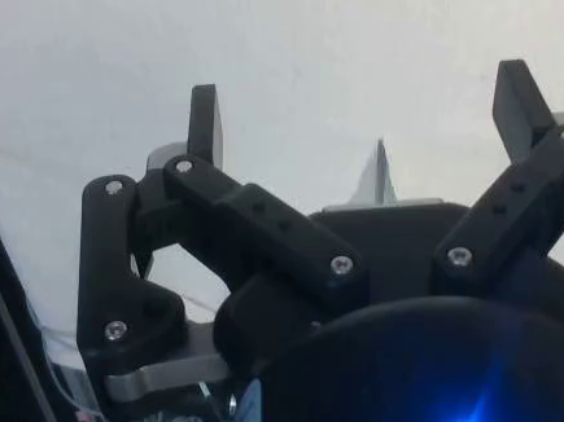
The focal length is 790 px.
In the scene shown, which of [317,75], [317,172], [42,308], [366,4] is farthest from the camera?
[42,308]

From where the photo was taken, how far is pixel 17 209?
2.536 feet

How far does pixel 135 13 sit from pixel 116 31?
2.4 centimetres

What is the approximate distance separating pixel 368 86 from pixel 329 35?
0.200 ft

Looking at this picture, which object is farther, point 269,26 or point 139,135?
point 139,135

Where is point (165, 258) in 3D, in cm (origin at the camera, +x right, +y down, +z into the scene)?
(-12.2, 4.9, 81.9)

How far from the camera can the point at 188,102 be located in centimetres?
67.3

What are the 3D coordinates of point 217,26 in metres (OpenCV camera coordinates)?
(-0.051, -0.145, 0.616)

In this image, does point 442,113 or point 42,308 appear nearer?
point 442,113

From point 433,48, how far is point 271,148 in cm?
16.9

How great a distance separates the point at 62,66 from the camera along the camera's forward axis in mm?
645

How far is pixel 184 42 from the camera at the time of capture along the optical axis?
0.627m

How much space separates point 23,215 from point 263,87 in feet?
0.954

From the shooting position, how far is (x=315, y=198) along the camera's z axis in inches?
29.89

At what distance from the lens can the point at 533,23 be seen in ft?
2.023

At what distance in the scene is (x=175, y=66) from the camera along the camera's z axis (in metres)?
0.645

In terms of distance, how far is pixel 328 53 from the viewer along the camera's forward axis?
635 mm

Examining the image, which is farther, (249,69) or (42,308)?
(42,308)

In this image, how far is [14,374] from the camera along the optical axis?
117.1 cm

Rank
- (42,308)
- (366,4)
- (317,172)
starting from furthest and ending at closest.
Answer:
(42,308) > (317,172) > (366,4)

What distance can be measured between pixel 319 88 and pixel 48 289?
0.405 m

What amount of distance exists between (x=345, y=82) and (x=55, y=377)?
61.2 cm

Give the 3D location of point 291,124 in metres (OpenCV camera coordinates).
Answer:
(0.008, -0.076, 0.691)
